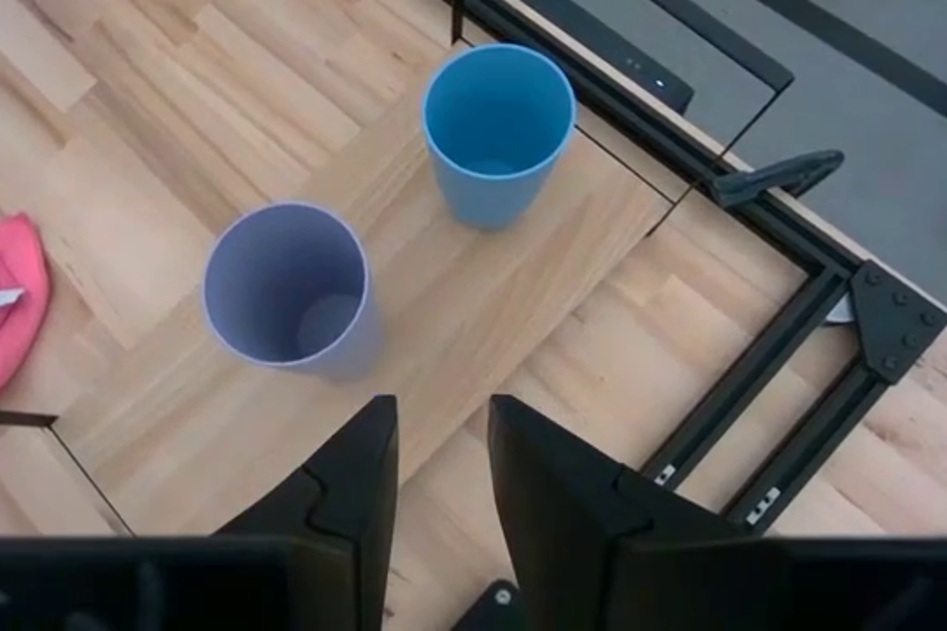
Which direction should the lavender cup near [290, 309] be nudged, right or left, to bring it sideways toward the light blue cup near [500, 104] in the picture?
right
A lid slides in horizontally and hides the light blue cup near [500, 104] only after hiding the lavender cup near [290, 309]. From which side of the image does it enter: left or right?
left
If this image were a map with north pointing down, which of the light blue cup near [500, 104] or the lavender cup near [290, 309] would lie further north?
the lavender cup
